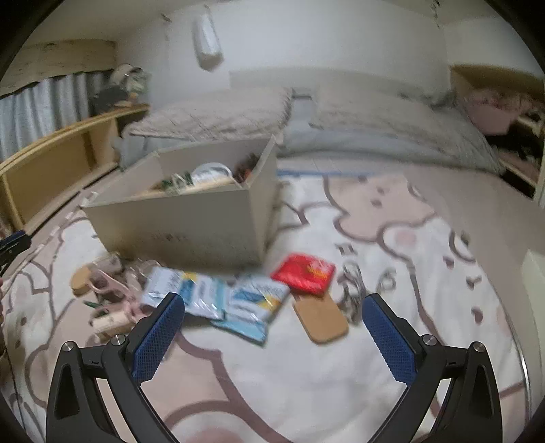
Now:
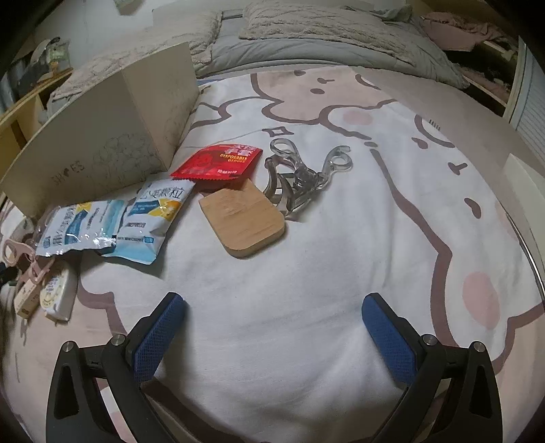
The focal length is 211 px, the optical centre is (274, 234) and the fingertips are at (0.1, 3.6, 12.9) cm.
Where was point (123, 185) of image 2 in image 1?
[220, 265]
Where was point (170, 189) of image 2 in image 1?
[270, 287]
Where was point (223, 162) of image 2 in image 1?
[310, 275]
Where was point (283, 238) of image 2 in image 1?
[345, 335]
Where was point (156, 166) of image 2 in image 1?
[253, 260]
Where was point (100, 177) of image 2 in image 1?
[202, 253]
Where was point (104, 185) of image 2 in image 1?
[202, 260]
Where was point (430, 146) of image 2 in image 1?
[456, 264]
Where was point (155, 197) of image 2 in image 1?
[260, 291]
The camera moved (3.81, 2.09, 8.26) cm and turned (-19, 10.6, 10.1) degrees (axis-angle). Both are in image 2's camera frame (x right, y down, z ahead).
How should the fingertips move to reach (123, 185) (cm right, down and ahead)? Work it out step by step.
In image 1: (220, 265)
Lens distortion: too large to triangulate
Depth by eye: about 17.7 cm
Right of the camera: about -16.0 cm
Down from the camera: about -5.1 cm
Offset = (right, down, depth) - fingertips = (-16.0, -5.1, 17.7) - (0.1, 3.6, 12.9) = (-16.1, -8.7, 4.8) cm
Between the fingers? no
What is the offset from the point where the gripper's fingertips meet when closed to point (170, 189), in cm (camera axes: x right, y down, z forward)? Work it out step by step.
In image 1: (270, 287)
Lens distortion: too large to triangulate
Depth by eye: about 14.4 cm
Right of the camera: about -8.0 cm
Down from the camera: about -3.4 cm
Offset = (right, down, depth) - fingertips = (-8.0, -3.4, 14.4) - (0.1, 3.6, 12.9) = (-8.1, -7.0, 1.5) cm
Between the fingers? no
